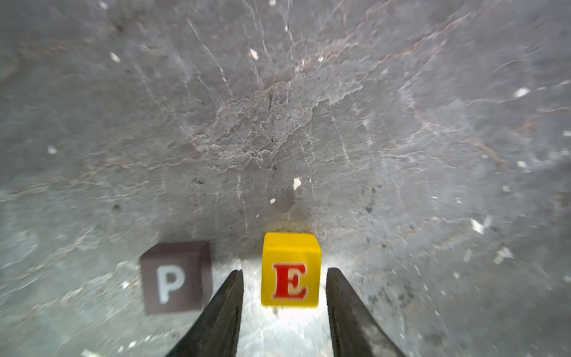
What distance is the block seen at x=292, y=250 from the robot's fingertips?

The fingertips are 0.6 inches from the block seen at x=292, y=250.

